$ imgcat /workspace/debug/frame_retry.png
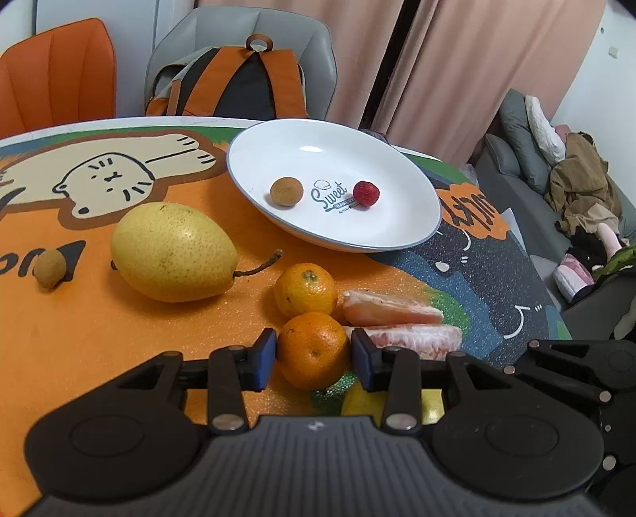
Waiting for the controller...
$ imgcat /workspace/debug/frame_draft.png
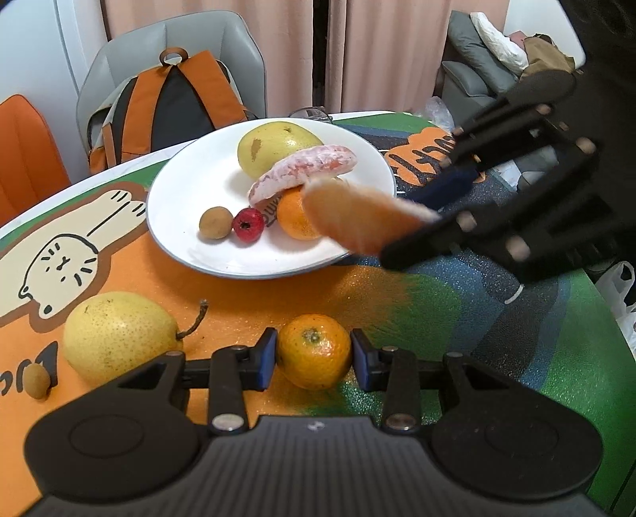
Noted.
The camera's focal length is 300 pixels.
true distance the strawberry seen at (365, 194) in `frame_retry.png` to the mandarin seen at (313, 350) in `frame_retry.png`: 176 mm
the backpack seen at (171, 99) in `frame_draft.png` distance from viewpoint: 479 mm
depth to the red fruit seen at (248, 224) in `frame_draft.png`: 219 mm
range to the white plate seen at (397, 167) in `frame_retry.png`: 317 mm
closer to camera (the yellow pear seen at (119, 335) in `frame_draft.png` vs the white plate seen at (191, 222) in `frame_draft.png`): the yellow pear
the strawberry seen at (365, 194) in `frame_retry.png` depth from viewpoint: 273 mm
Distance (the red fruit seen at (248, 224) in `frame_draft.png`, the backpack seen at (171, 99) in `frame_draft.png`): 467 mm
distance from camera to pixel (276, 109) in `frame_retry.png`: 544 mm
